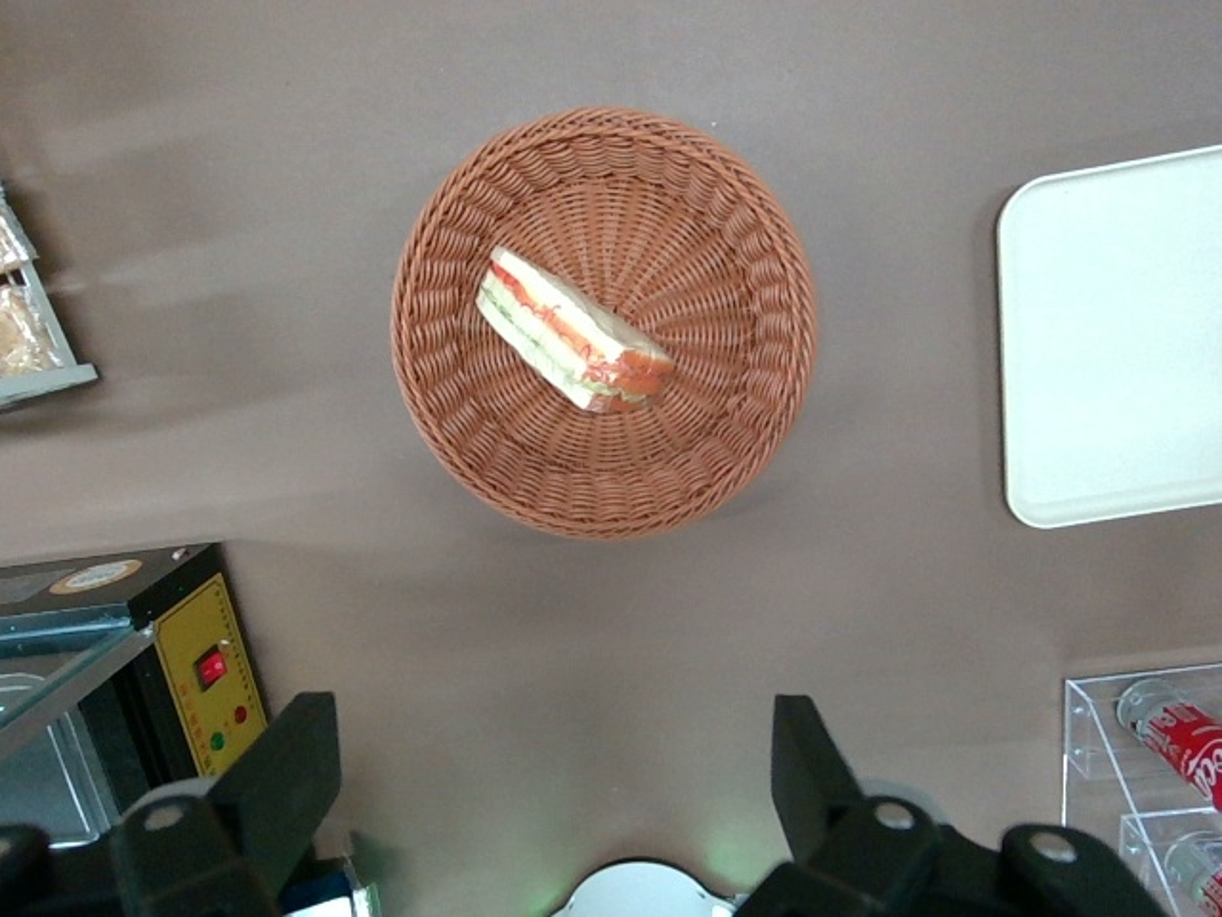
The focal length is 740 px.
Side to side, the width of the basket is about two hundred eighty-nine millimetres.
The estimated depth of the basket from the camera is five hundred twenty-six millimetres.
